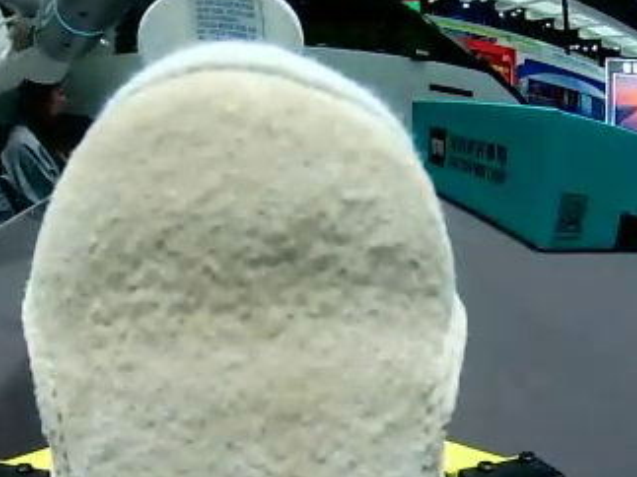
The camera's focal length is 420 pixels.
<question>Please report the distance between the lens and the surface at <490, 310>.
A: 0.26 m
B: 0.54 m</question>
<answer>A</answer>
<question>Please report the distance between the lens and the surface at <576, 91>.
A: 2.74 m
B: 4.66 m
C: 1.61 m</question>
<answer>B</answer>
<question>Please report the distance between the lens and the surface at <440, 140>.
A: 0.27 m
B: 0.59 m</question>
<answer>B</answer>
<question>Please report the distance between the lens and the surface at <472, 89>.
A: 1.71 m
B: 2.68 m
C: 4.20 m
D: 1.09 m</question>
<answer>B</answer>
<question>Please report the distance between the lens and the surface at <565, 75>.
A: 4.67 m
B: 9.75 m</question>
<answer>A</answer>
